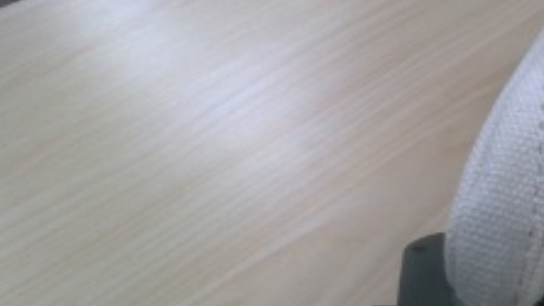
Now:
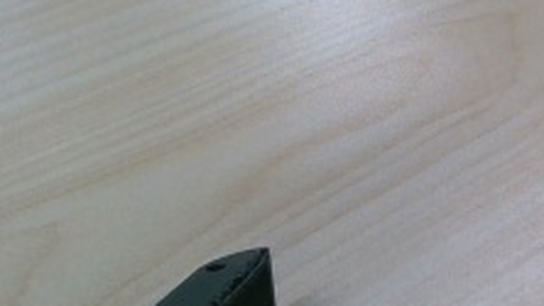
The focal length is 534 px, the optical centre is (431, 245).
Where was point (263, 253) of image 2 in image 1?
on the gripper
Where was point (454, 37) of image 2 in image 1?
out of view
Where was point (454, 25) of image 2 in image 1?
out of view
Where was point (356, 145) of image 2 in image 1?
out of view
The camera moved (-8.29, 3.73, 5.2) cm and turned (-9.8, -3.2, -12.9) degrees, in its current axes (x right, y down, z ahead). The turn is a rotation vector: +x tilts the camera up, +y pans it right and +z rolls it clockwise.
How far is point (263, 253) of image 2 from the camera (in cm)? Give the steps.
In image 1: it moves with the camera, so can't triangulate
Depth by eye ≈ 9.1 cm
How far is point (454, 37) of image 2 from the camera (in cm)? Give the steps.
In image 1: out of view, so can't triangulate
Depth by eye ≈ 15.0 cm
